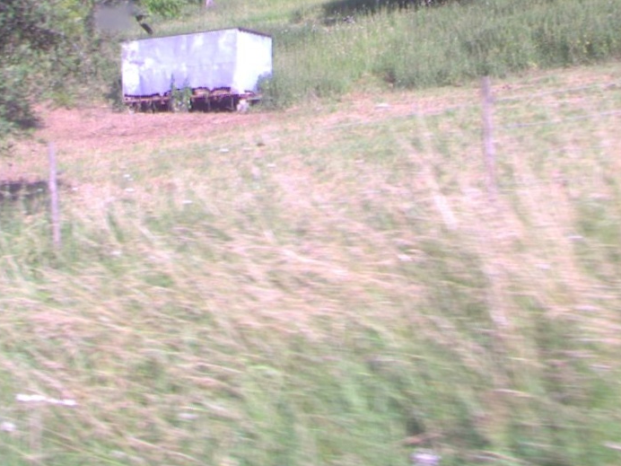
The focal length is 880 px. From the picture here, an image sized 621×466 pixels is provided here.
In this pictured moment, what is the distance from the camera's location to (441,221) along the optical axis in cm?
540

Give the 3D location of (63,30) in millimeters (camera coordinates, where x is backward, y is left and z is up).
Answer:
(-11901, 3346, 2649)

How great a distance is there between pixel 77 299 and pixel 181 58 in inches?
963

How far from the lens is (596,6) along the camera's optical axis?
85.7 feet

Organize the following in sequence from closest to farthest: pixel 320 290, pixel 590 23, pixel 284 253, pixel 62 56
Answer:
pixel 320 290
pixel 284 253
pixel 62 56
pixel 590 23

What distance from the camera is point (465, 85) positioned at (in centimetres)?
2568

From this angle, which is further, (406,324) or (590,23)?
(590,23)

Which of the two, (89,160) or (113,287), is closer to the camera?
(113,287)

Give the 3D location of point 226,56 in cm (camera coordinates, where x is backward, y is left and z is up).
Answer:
(-2796, 267, 543)

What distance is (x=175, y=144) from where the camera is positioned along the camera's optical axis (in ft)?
76.7

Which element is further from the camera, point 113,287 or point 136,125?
point 136,125

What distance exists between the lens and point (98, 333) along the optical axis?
16.6 ft

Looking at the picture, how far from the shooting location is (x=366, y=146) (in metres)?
17.0

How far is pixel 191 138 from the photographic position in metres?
24.1

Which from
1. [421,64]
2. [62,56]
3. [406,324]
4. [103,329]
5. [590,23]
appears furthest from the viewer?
[421,64]

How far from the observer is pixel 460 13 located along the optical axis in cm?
3103

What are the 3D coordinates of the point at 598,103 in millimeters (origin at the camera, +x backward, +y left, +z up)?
(-16591, -5477, 2363)

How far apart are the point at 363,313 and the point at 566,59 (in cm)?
2232

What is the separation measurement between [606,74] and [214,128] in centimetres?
1085

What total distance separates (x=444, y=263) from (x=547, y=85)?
17.8 meters

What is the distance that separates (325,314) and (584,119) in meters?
12.0

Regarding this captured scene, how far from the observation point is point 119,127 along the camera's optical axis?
88.4ft

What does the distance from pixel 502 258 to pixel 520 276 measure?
6.8 inches
